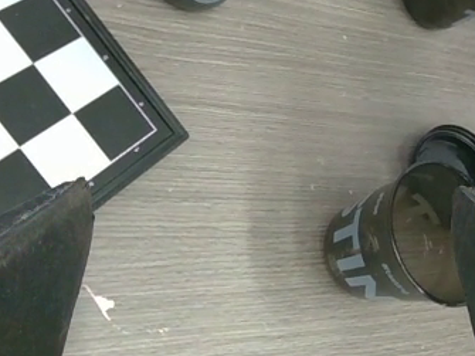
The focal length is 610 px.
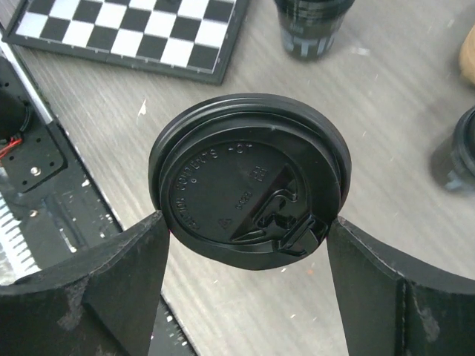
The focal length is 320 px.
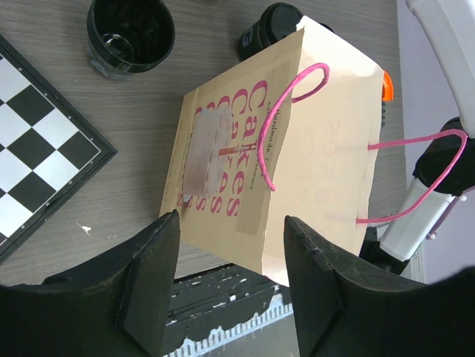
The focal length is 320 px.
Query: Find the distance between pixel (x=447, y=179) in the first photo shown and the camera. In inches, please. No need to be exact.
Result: 15
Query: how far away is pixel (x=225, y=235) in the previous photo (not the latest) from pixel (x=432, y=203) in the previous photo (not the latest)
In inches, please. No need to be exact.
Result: 12
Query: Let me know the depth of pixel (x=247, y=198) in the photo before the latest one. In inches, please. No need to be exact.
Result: 5
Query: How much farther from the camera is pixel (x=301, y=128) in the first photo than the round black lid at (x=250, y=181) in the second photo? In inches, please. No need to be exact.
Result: 13
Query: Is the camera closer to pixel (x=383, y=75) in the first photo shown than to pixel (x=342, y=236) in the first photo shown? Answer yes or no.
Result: No
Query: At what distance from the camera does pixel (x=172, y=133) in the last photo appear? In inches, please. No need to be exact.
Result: 19
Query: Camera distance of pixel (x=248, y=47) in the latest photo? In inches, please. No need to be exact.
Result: 20
